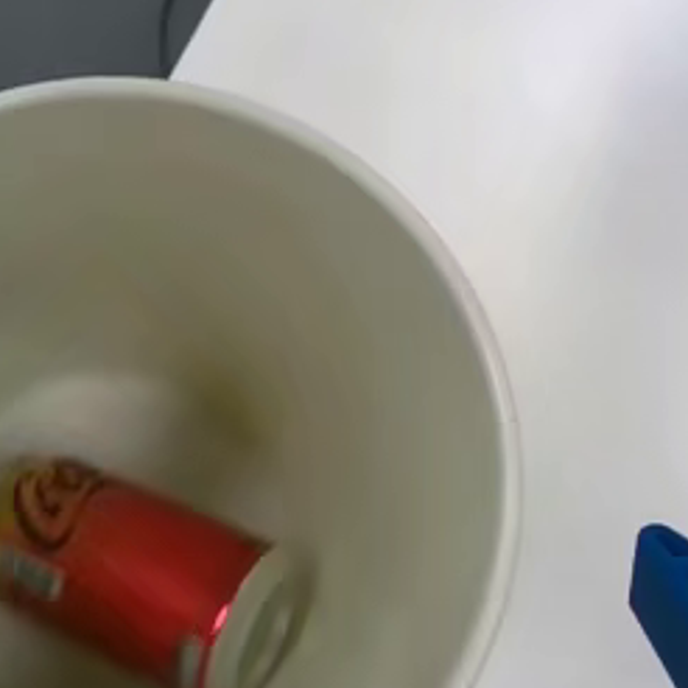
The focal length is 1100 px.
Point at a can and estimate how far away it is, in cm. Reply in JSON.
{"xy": [130, 580], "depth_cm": 36.7}
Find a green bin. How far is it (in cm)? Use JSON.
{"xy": [409, 272], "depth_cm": 31.8}
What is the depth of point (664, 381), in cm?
55.6
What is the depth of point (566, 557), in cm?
51.7
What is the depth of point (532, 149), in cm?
59.8
